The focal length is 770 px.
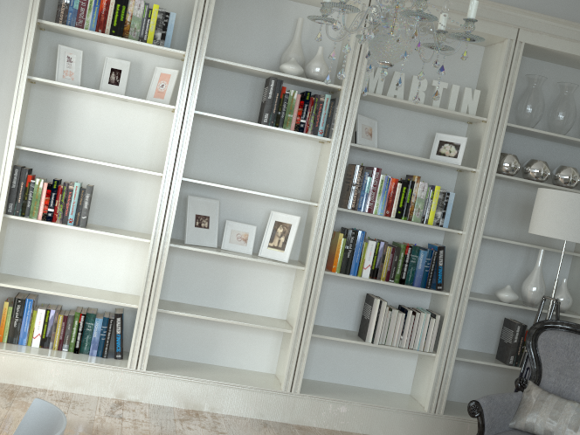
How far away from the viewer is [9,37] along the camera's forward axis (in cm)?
470

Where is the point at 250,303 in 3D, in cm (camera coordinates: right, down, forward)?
(-26, 57, 513)

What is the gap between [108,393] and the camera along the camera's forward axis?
462 cm

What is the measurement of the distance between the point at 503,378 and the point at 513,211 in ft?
3.90

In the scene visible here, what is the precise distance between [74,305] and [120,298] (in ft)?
1.18

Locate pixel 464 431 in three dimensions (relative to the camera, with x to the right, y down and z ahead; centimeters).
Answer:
(114, 140, 508)

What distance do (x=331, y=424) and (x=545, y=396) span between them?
1.37m

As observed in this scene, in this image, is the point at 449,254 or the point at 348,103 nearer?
the point at 348,103

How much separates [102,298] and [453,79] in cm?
272

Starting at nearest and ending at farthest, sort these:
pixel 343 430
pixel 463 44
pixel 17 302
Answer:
pixel 17 302
pixel 343 430
pixel 463 44

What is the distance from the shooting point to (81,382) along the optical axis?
4.58 metres

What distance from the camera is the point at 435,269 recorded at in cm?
507

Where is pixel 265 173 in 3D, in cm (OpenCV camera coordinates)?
(-16, -29, 508)

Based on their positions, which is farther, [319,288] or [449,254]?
[449,254]

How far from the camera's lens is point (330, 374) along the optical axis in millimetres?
5283

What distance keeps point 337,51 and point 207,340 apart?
82.1 inches

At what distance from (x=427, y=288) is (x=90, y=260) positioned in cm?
217

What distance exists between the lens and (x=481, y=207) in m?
4.97

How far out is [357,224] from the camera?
17.1 ft

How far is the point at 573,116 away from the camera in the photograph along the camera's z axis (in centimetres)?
521

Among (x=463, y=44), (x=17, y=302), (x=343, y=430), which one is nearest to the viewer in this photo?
(x=17, y=302)

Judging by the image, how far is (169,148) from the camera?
4.57 m
